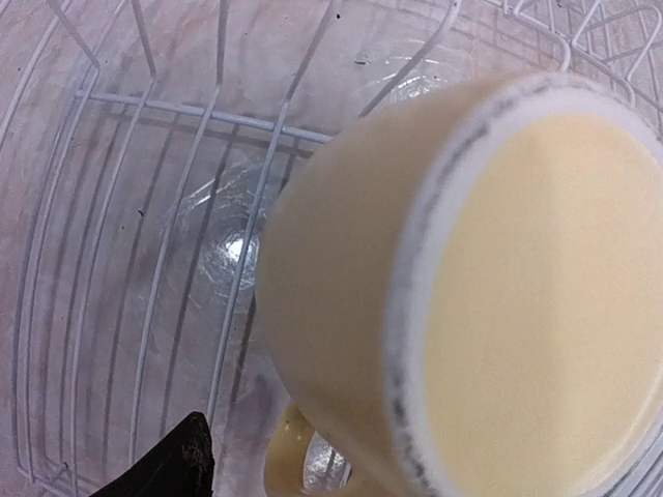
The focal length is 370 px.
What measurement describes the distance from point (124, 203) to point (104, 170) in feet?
0.072

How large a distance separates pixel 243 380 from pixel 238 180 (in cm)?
8.8

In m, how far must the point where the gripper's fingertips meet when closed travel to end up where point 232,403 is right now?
0.075

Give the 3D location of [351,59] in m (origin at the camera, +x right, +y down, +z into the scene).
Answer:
(0.009, -0.094, 0.165)

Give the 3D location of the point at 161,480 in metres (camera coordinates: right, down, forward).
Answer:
(-0.036, 0.049, 0.061)

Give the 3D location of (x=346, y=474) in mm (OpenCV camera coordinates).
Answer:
(6, 107, 151)

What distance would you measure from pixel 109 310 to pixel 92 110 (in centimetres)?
10.3

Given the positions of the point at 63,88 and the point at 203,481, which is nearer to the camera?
the point at 203,481

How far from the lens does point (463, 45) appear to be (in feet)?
0.562

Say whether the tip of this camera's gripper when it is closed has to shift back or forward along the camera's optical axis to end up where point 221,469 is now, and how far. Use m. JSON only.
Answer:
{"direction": "forward", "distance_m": 0.053}

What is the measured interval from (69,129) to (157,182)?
66 millimetres

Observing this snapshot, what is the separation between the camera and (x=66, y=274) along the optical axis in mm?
147

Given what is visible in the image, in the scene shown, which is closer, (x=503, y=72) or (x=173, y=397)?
(x=173, y=397)

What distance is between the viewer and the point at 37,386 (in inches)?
5.55

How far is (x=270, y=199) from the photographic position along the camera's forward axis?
6.19 inches

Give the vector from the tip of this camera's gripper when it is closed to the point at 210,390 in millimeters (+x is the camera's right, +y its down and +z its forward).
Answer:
(-56, 13, 56)

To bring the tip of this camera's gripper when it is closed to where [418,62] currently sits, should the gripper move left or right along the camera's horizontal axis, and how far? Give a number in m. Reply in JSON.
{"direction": "right", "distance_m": 0.042}

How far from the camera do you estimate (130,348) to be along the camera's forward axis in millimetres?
148

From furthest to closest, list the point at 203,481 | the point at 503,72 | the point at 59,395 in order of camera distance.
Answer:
the point at 503,72 > the point at 59,395 > the point at 203,481

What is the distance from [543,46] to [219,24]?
19.1cm

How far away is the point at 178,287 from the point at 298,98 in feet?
0.335

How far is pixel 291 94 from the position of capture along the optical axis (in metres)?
0.161

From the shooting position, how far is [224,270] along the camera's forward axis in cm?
15.4

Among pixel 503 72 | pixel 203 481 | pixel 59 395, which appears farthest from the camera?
pixel 503 72

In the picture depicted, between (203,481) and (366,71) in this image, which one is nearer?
(203,481)

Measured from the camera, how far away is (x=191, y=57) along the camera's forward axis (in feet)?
0.520

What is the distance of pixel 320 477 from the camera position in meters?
0.151
